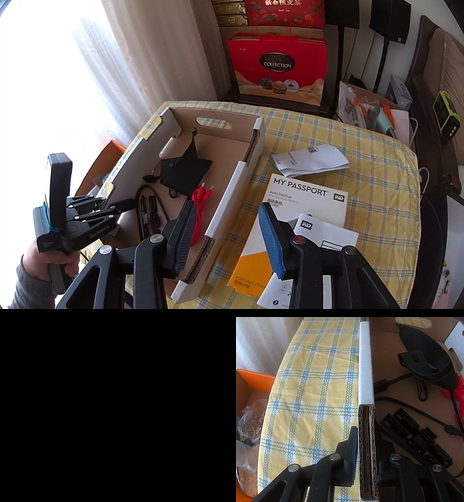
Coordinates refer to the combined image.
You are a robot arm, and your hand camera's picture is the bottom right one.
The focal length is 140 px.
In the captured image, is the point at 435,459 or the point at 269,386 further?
the point at 269,386

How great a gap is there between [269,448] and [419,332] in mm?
237

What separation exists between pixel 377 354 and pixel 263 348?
301mm

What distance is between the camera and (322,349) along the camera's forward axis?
182 millimetres

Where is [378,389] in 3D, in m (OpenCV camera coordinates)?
(0.031, -0.021, 0.145)

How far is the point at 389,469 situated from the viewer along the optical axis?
74mm

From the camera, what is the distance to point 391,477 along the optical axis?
6.8cm

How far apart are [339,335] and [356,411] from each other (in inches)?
5.28

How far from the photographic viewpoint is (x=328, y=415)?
14.4 centimetres

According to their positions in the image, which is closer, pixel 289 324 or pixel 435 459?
pixel 435 459

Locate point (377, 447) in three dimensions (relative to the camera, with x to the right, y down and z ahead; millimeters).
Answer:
(18, 26, 86)

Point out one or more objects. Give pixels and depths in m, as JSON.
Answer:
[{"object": "cardboard box", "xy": [365, 378], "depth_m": 0.086}]

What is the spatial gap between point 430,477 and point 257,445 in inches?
12.43

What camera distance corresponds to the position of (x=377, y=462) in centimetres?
7.6

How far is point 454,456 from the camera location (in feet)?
0.38

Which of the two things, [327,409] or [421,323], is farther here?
[421,323]

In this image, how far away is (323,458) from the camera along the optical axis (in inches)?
3.21

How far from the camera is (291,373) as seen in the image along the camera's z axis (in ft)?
0.54
